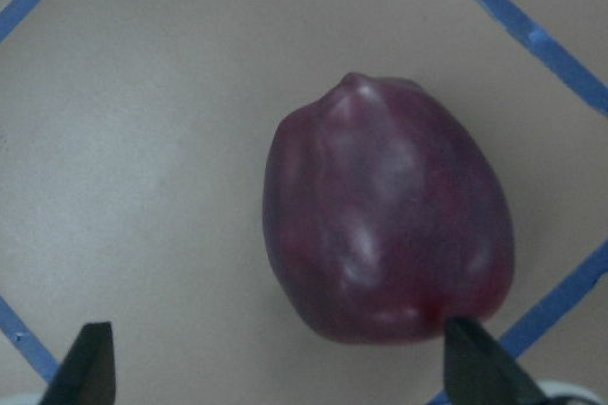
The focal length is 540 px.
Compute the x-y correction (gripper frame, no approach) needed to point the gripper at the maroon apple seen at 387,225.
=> right: 3.6 cm, up: 2.8 cm
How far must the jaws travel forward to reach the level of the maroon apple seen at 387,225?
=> approximately 1.5 cm
